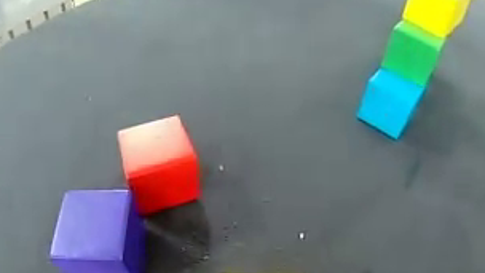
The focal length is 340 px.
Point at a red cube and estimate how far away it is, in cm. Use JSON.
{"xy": [158, 154], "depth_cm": 13.6}
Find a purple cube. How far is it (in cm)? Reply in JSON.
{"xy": [98, 249], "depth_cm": 10.5}
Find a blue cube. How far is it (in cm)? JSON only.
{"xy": [393, 98], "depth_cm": 18.6}
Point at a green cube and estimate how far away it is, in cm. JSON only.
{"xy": [414, 50], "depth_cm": 17.7}
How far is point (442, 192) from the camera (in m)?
0.178
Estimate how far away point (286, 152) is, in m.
0.185
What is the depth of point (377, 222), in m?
0.161
